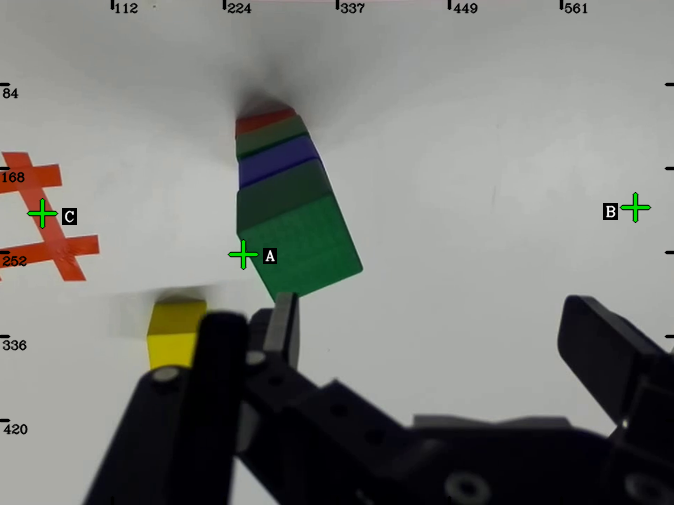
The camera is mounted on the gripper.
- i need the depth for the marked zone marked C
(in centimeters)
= 40.4
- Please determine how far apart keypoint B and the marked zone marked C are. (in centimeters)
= 58.5
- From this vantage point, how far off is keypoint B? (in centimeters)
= 52.3
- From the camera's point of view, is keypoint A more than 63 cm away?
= Nope
